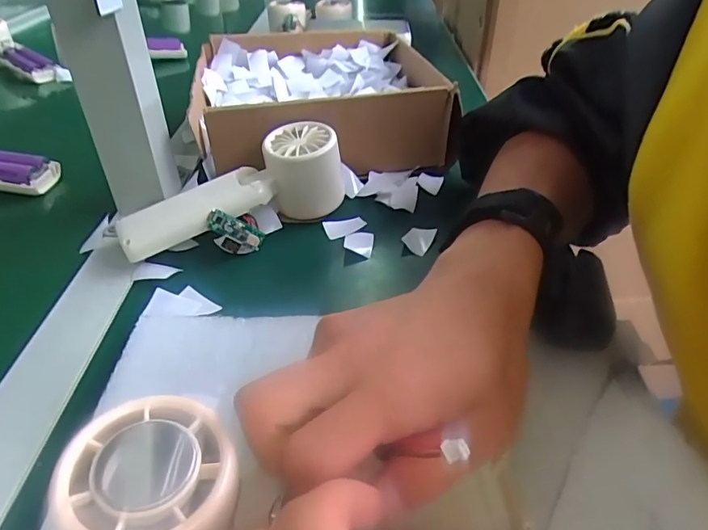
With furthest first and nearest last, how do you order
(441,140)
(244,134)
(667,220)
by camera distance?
(441,140), (244,134), (667,220)

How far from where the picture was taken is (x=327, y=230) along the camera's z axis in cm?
37.5

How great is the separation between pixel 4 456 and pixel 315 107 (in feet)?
0.95

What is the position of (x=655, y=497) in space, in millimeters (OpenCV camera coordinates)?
(126, 97, 207)

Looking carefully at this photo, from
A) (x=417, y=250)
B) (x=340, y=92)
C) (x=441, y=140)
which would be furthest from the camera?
(x=340, y=92)

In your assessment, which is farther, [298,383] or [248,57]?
[248,57]

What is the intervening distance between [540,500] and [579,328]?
9.0 centimetres

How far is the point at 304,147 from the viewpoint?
0.36 metres

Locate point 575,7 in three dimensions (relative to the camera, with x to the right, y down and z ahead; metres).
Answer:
(0.292, -0.339, 0.654)

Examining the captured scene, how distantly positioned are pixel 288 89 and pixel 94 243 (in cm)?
24.0

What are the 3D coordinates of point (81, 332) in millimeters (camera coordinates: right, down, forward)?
(-162, 40, 295)

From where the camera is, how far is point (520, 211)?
259mm

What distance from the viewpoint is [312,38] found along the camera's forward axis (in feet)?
1.76

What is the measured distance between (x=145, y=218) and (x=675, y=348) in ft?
1.05

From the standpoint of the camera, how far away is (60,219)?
43.8 centimetres

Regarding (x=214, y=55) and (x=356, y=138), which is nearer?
(x=356, y=138)

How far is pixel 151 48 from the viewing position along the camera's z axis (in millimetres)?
669

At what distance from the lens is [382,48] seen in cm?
55.1

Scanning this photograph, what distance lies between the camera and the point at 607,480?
216 mm

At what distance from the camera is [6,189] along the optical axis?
16.20 inches

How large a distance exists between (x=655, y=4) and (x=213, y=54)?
16.22 inches

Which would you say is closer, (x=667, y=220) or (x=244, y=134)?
(x=667, y=220)

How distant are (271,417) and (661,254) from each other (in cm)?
20.1
